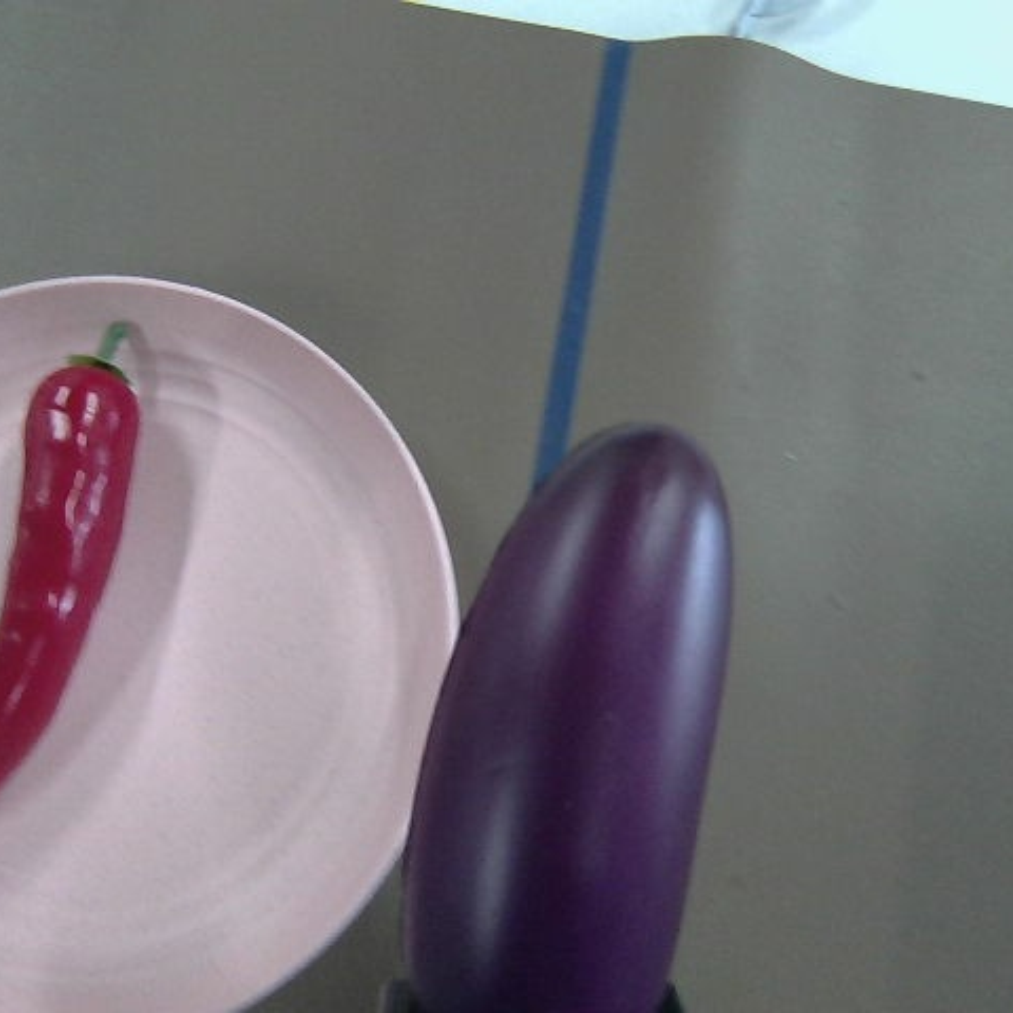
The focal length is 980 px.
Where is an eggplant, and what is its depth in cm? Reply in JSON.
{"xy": [575, 739], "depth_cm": 12.2}
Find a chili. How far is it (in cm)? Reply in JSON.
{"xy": [47, 568], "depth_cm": 29.8}
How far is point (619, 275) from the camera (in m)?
0.352
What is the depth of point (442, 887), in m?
0.124
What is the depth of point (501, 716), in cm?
12.6
